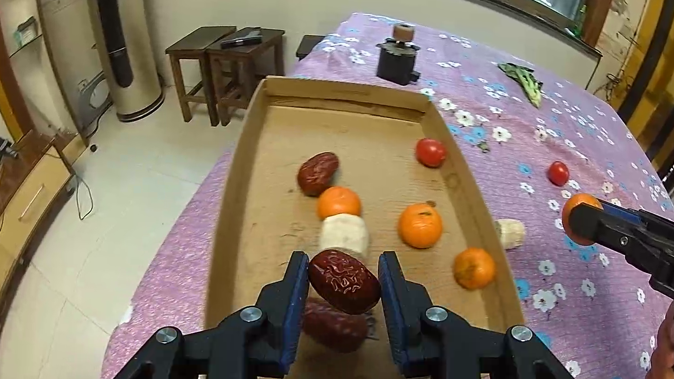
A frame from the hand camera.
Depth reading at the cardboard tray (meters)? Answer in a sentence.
The cardboard tray appears at a camera distance of 0.326 m.
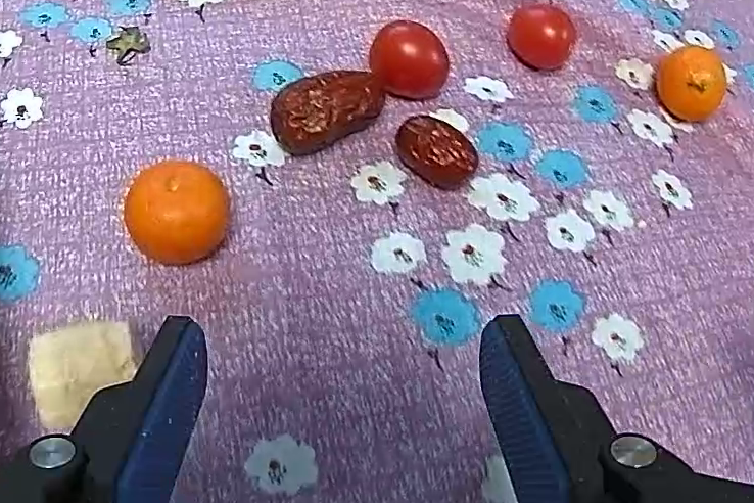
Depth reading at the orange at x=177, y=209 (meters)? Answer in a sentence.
The orange at x=177, y=209 appears at a camera distance of 0.186 m.
